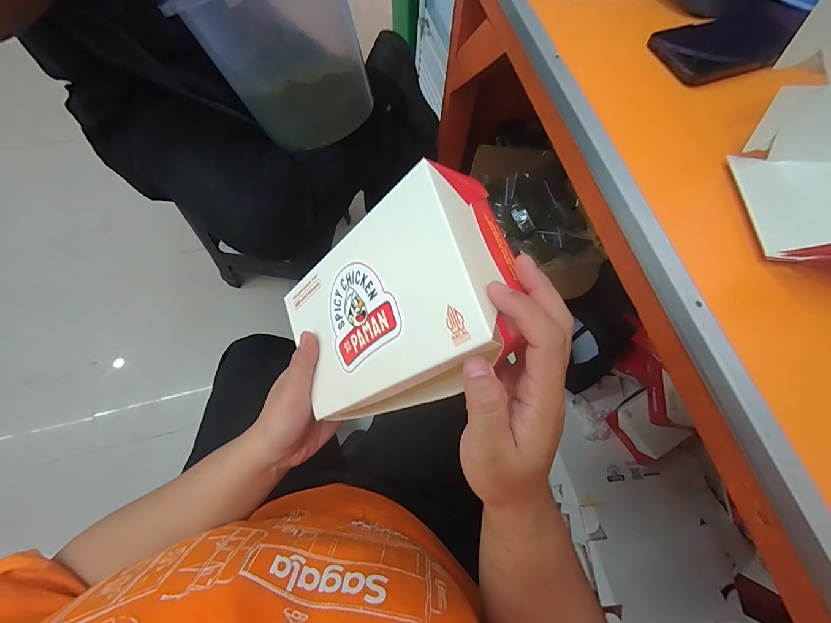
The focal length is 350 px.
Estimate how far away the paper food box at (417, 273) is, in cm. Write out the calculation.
Edges: (404, 176), (460, 392)
True size: about 15.9 cm
Size in the image = sqrt((460 - 404)^2 + (392 - 176)^2) = 223 px
Distance from the camera = focal length * true size / size in the image = 350 * 15.9 / 223 = 25.0 cm
